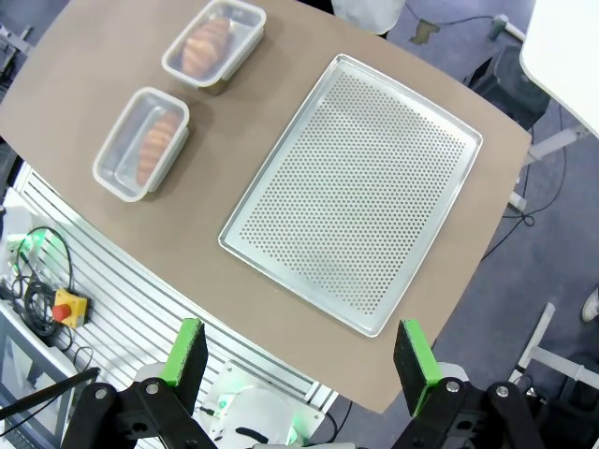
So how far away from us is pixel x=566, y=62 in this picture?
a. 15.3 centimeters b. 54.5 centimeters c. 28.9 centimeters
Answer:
b
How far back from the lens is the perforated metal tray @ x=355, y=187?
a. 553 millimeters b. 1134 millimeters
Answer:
a
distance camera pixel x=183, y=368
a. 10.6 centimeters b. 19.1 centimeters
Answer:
a
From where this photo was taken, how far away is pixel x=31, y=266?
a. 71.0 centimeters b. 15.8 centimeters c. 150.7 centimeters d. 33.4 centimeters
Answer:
a
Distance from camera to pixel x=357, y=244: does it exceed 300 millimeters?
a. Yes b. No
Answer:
a
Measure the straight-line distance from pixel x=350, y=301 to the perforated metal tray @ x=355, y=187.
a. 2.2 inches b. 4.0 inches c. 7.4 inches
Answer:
c
